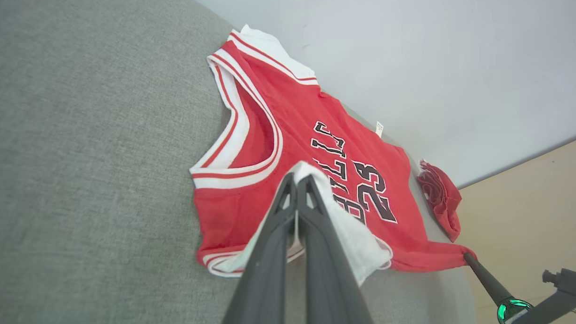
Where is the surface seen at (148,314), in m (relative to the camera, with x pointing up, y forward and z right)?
(-0.086, 0.122, -0.079)

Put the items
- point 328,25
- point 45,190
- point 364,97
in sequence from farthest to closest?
1. point 364,97
2. point 328,25
3. point 45,190

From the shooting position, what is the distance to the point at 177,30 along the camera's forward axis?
25.0 centimetres

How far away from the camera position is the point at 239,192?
0.183 m

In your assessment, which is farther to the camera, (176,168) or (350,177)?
(350,177)

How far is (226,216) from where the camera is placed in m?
0.168

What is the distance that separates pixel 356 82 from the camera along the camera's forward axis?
0.644 meters

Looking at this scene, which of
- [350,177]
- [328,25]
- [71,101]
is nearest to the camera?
[71,101]

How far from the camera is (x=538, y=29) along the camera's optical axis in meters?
0.560

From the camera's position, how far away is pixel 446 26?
54.4 cm

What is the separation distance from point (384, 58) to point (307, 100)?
0.387m

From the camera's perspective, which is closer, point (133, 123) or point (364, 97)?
point (133, 123)

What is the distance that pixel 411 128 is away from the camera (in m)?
0.816

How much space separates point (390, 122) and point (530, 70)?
0.449 m

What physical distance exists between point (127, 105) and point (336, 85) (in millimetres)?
566

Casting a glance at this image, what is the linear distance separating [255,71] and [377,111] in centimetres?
55.9

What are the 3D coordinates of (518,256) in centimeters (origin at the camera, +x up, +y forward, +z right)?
(-42.7, 93.6, 104.9)

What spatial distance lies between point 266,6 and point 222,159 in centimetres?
43.1

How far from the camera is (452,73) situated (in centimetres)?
65.1

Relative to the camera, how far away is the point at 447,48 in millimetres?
590

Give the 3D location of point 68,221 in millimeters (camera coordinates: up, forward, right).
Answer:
(-32, 118, -118)

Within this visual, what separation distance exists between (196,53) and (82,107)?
0.440 feet

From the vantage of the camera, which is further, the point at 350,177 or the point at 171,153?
the point at 350,177
